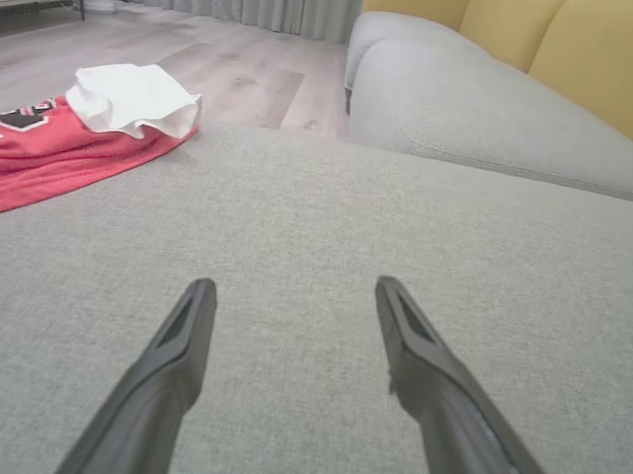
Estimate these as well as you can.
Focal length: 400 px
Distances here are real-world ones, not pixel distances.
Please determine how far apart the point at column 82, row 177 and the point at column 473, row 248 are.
Somewhere around 0.291 m.
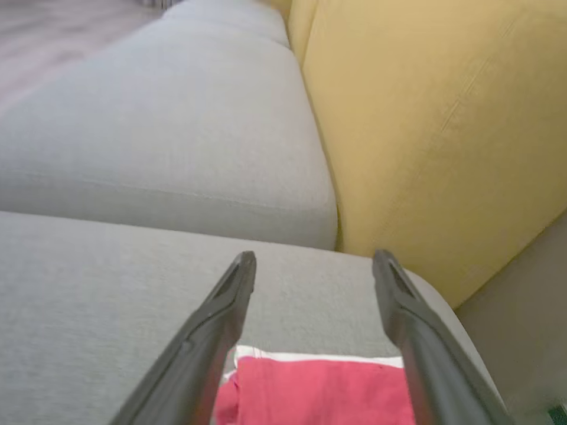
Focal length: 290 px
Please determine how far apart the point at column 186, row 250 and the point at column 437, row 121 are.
Somewhere around 0.333 m.
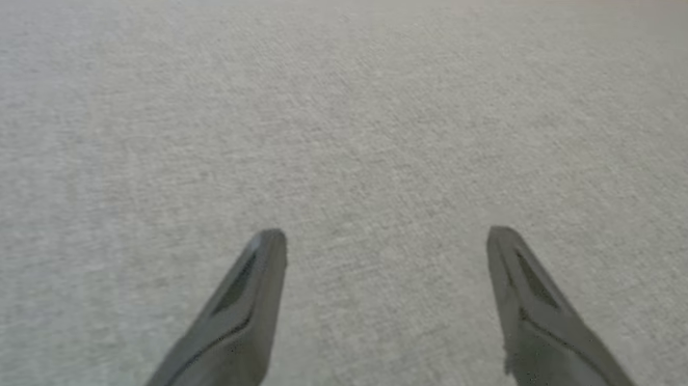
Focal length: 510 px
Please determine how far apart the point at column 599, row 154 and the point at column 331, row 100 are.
Somewhere around 0.111 m.
